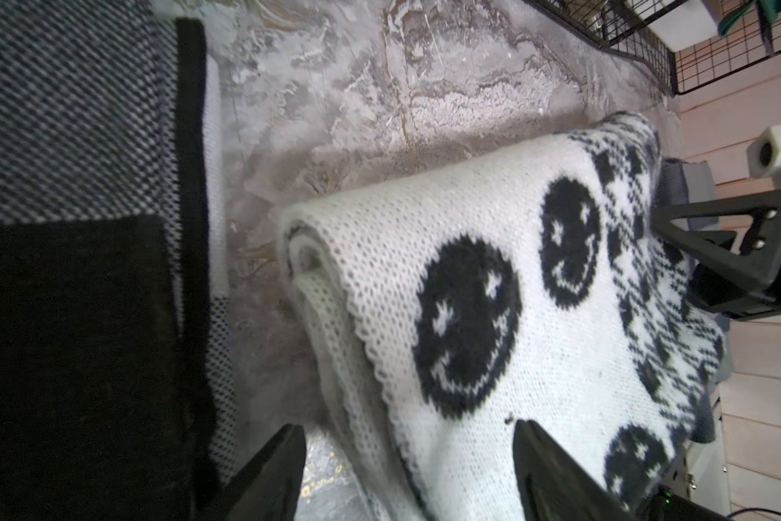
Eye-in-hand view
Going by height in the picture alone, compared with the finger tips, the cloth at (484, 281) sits higher.
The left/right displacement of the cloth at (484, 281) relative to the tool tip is 28 millimetres right.
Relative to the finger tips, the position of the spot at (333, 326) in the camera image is higher.
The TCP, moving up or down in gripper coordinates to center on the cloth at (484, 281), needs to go 33 millimetres up.
